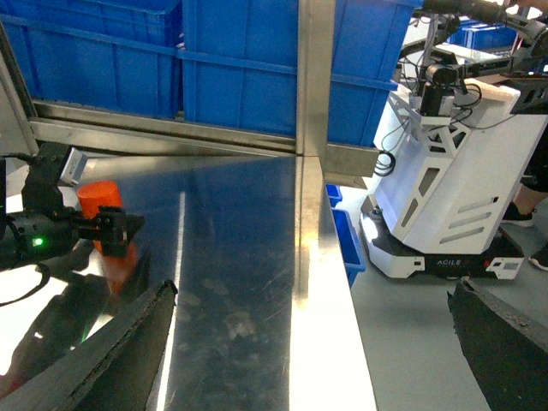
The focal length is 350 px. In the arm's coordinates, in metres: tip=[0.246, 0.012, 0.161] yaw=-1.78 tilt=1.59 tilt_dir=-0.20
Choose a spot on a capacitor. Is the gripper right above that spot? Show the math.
Capacitor: at (102, 200)
Where the gripper would land: below the picture
Gap right in the picture: about -0.230 m
Gap up in the picture: about 0.295 m
Picture right, in the arm's axes = (cos(yaw), sin(yaw)) = (cos(-1.78), sin(-1.78)) = (-0.208, -0.978)
Picture up, in the arm's axes = (-sin(yaw), cos(yaw)) = (0.978, -0.208)
Move = gap right * picture right + gap up * picture up = -0.230 * (-0.208, -0.978) + 0.295 * (0.978, -0.208) = (0.336, 0.164) m
Goal = tip + move = (0.246, 0.012) + (0.336, 0.164) = (0.582, 0.176) m
Length of the move = sqrt(0.336^2 + 0.164^2) = 0.374 m
Lined up (within 0.02 m)? 0.374 >= 0.02, so no
